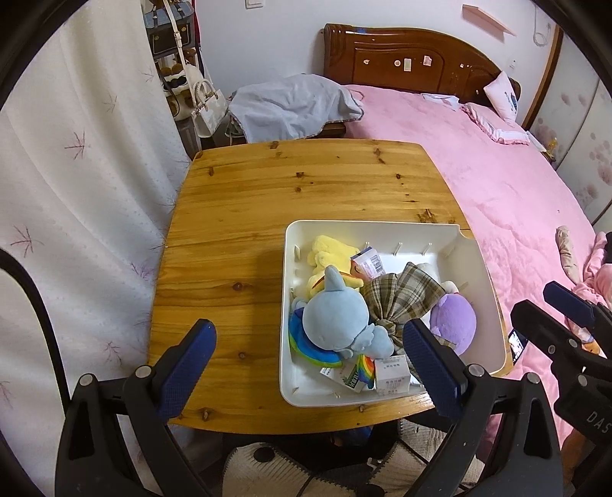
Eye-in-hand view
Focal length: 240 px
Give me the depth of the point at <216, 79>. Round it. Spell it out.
Eighty-five centimetres.
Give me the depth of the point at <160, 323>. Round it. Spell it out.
Thirty-one centimetres.
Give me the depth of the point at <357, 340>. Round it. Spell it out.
Twenty-three centimetres.
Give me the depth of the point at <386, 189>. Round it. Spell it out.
Forty-six centimetres.
